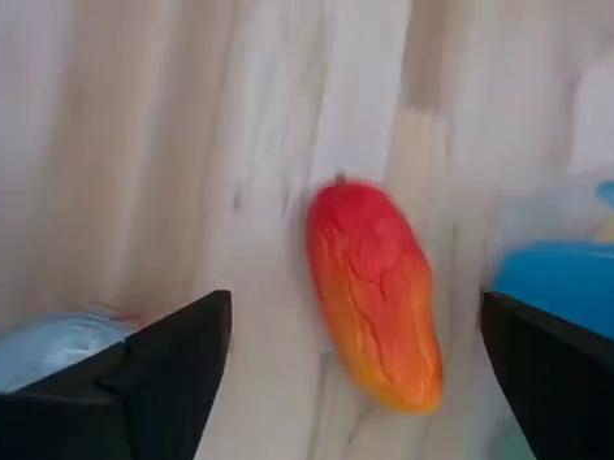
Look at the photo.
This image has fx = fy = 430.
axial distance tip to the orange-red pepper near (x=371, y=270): 7.7 centimeters
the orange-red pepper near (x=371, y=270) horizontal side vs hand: Right
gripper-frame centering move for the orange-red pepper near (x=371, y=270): 1.3 centimeters to the right, 2.6 centimeters down
